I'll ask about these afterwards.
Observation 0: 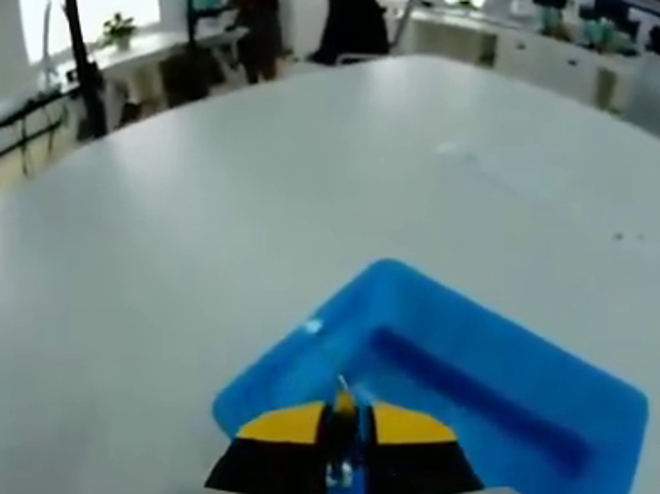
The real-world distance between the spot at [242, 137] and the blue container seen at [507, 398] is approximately 0.44 m.
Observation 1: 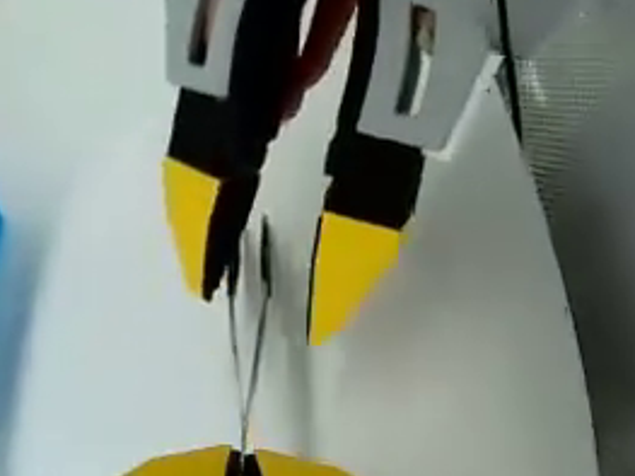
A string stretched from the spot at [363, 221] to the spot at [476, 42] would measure 0.05 m.
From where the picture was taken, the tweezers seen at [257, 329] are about 0.19 m away.
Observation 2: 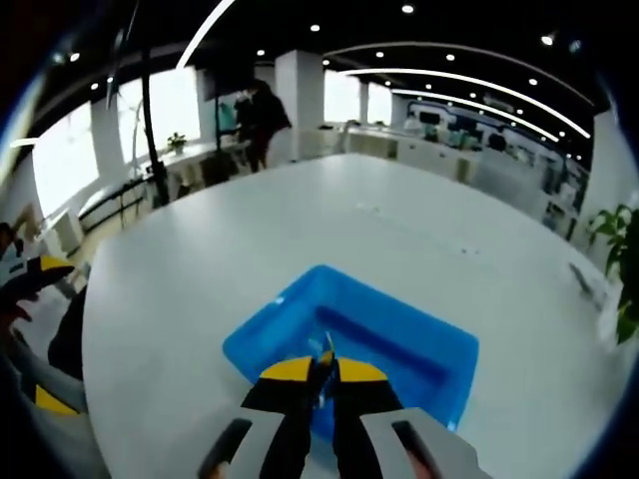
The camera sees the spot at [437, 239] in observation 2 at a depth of 0.36 m.
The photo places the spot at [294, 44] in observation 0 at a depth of 3.49 m.
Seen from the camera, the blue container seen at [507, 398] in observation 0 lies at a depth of 0.17 m.
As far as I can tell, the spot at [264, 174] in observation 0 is 0.39 m from the camera.
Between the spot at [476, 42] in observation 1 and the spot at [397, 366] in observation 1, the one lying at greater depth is the spot at [397, 366] in observation 1.
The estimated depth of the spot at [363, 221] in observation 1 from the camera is 0.13 m.
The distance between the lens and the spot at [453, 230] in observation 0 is 0.30 m.
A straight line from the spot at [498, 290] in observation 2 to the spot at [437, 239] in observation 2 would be 0.15 m long.
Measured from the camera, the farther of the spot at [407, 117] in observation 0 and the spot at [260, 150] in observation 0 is the spot at [407, 117] in observation 0.
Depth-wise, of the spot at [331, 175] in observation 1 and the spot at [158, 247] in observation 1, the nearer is the spot at [331, 175] in observation 1.
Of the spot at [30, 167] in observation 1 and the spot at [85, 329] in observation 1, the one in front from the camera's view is the spot at [85, 329] in observation 1.
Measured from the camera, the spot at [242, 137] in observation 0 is 0.47 m away.
